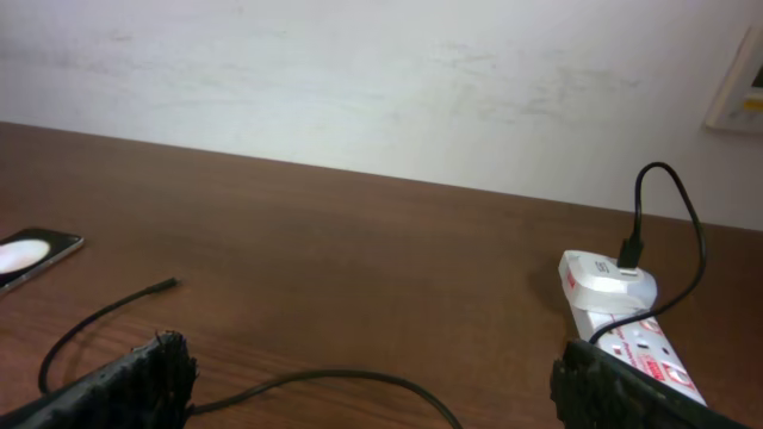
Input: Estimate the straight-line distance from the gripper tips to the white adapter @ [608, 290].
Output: Roughly 12.0 inches.
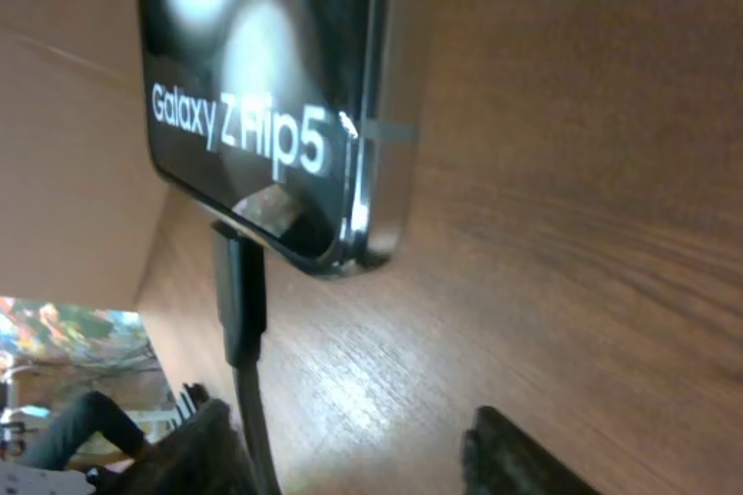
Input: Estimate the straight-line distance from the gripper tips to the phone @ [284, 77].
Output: Roughly 2.8 inches.
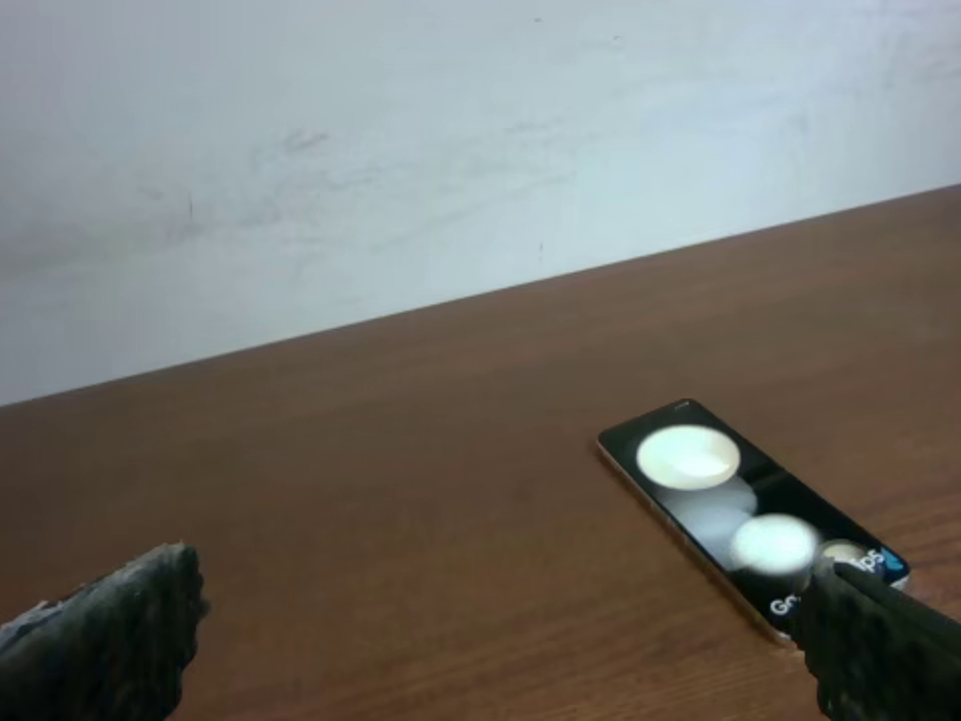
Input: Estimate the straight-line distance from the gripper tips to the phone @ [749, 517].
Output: Roughly 10.2 inches.
